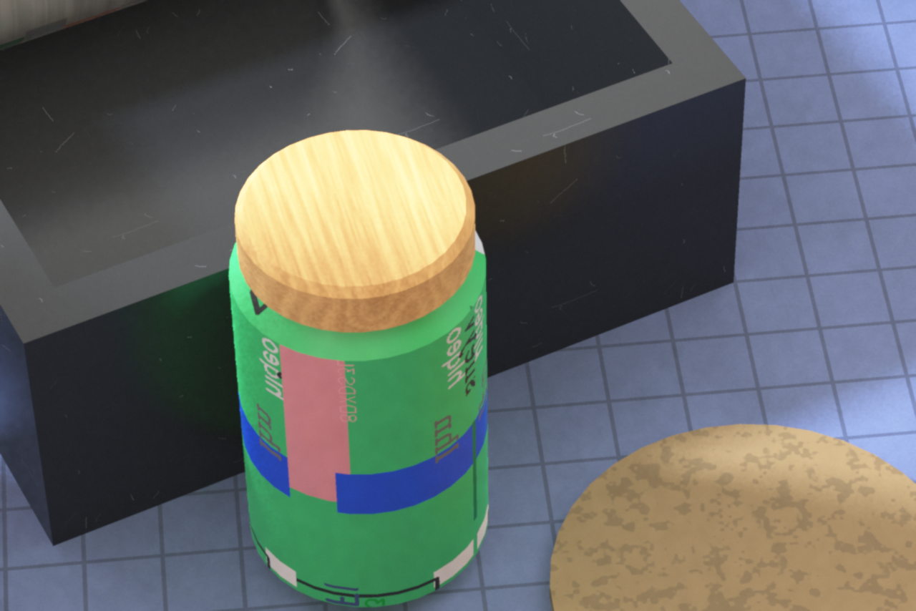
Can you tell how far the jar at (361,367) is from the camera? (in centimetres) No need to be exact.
about 82cm
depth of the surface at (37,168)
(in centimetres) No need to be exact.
about 100cm
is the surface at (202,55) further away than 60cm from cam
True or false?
true
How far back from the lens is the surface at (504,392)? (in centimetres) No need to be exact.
about 94cm
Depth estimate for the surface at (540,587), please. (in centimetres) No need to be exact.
about 90cm
